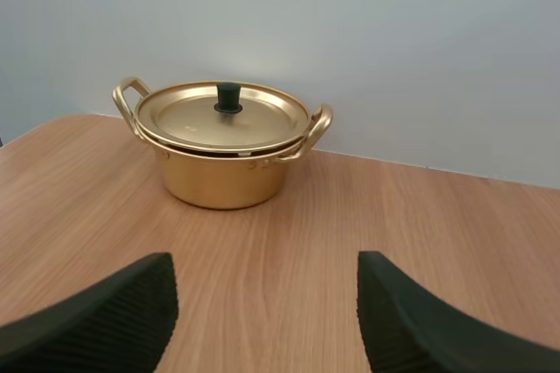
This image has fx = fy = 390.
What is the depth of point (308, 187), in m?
0.42
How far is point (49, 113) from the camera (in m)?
0.51
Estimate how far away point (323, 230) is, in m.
0.36
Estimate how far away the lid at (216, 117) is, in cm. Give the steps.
True span ~ 16.1 cm
Edge pixels: (137, 117), (309, 117)
Apparent span = 309 - 137 = 172 px
Distance = focal length * true span / apparent span = 390 * 16.1 / 172 = 36.5 cm
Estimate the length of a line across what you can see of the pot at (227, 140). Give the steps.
True span ~ 11.7 cm
Edge pixels: (218, 208), (223, 83)
Apparent span = sqrt((223 - 218)**2 + (208 - 83)**2) = 125 px
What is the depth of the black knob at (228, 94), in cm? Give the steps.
True span ~ 2.8 cm
Edge pixels: (228, 83), (228, 112)
Apparent span = 112 - 83 = 29 px
Distance = focal length * true span / apparent span = 390 * 2.8 / 29 = 37.7 cm
